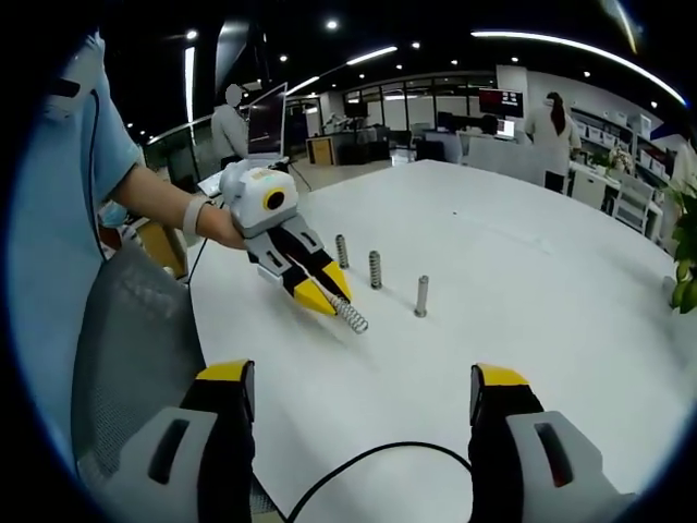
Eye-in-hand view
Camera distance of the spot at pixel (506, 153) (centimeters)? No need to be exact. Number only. 90
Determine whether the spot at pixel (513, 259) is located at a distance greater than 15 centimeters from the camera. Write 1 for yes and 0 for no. 1
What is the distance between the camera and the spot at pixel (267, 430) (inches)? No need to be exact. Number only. 7
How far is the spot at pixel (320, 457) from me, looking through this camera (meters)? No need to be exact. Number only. 0.15
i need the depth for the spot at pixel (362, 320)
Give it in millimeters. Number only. 216
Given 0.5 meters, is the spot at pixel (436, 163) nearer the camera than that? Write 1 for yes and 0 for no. 0
